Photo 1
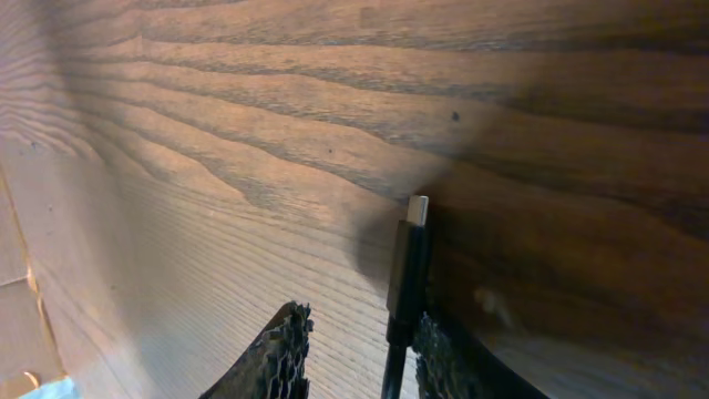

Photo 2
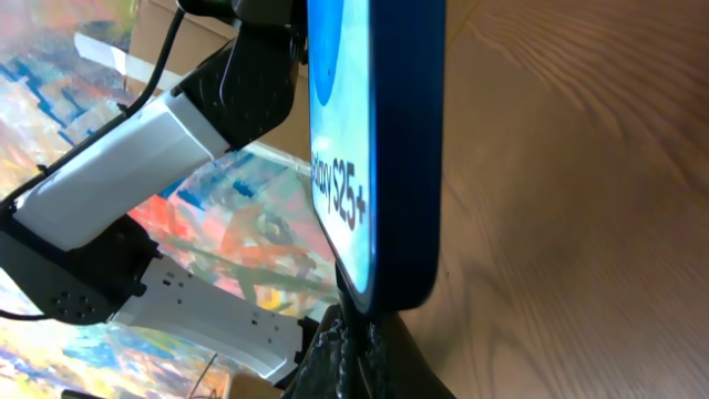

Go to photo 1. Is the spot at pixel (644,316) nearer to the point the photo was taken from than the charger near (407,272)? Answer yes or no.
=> Yes
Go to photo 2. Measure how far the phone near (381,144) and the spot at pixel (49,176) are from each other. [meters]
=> 0.333 m
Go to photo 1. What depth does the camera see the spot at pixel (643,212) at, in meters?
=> 0.061 m
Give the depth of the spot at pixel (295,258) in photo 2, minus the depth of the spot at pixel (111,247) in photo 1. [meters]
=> 0.879 m
